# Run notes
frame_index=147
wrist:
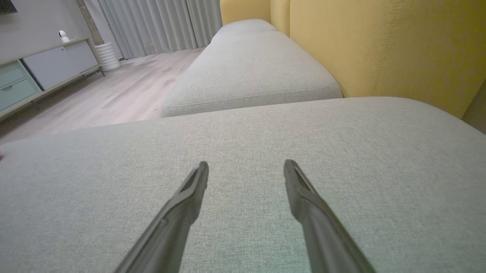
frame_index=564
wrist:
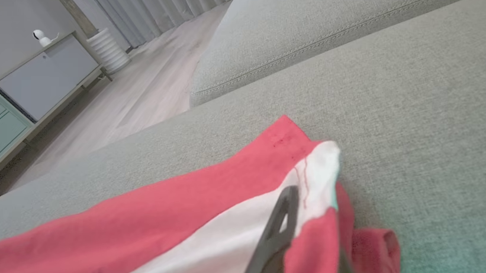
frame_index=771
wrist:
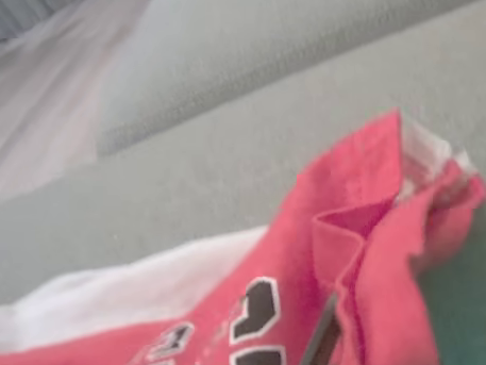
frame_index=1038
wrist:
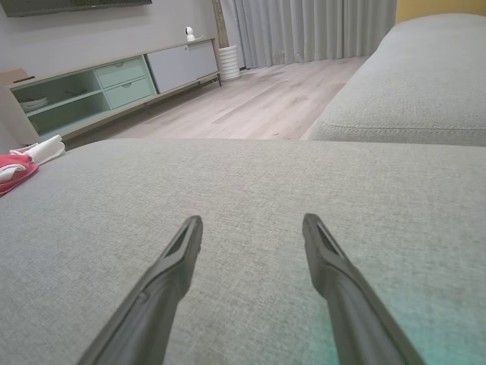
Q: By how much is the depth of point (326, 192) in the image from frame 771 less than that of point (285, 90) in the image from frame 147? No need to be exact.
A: 15 inches
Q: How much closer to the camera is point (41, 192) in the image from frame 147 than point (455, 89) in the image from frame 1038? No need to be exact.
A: 5 inches
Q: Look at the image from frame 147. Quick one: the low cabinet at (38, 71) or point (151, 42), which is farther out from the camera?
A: point (151, 42)
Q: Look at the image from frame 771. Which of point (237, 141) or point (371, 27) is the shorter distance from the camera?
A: point (237, 141)
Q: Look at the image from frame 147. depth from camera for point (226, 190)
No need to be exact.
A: about 8 inches
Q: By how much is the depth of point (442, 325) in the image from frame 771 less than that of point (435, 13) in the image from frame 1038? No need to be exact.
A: 70 inches
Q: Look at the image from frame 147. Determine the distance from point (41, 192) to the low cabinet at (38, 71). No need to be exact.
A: about 93 inches
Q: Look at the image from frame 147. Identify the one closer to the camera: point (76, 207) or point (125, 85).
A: point (76, 207)
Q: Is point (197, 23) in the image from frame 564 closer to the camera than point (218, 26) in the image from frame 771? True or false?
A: false
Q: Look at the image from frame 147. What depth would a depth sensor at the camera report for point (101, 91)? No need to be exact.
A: about 78 inches
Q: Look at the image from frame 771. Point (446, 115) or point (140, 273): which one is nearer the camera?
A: point (140, 273)
